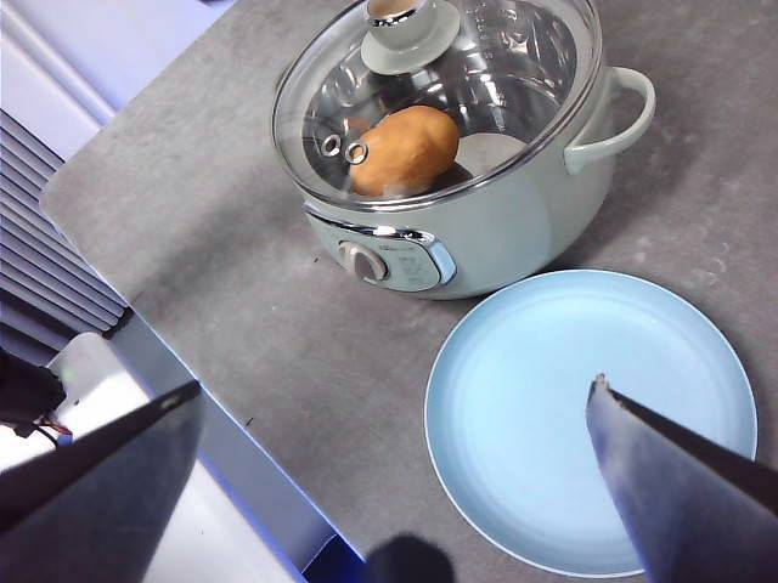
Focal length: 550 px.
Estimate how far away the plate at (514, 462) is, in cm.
35.8
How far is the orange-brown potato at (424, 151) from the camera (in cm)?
42.5
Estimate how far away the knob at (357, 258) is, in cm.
39.0
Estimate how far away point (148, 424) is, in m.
0.104
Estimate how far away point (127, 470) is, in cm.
9.7
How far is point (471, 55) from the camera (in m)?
0.457
